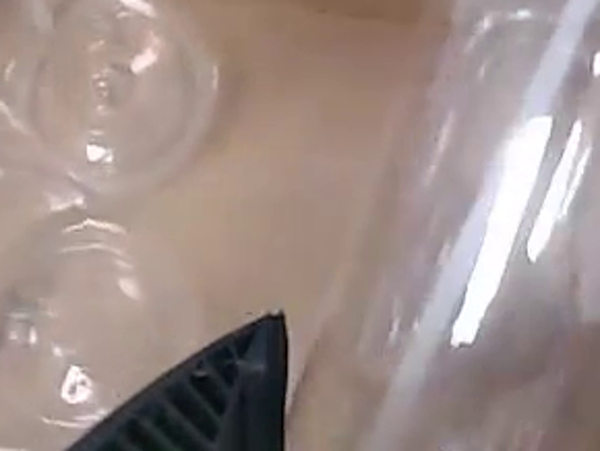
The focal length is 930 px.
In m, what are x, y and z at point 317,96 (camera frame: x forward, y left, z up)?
(0.173, -0.003, 0.024)

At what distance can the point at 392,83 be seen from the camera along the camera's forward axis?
17.1 centimetres

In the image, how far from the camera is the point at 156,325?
16.5 cm

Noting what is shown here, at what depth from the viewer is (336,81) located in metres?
0.173

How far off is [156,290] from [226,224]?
17 mm

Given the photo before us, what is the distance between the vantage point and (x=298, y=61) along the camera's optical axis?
0.574 feet

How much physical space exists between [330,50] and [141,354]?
0.065 metres

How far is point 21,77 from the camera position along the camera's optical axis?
0.182 m

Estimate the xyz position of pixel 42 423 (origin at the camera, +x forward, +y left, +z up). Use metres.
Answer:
(0.164, 0.044, -0.034)

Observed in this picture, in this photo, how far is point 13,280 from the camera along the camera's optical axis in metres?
0.177

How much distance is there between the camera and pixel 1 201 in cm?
18.0

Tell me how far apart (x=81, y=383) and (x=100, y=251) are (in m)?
0.024

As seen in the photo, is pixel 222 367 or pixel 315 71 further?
pixel 315 71

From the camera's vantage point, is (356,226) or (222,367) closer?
(222,367)

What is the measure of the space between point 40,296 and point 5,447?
1.05 inches

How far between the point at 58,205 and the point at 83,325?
25 millimetres

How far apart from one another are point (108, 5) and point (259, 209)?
52mm

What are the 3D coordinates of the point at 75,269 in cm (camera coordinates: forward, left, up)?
(17.3, 4.1, -0.8)

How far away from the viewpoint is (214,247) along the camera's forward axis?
6.62 inches

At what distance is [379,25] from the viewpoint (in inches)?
6.87
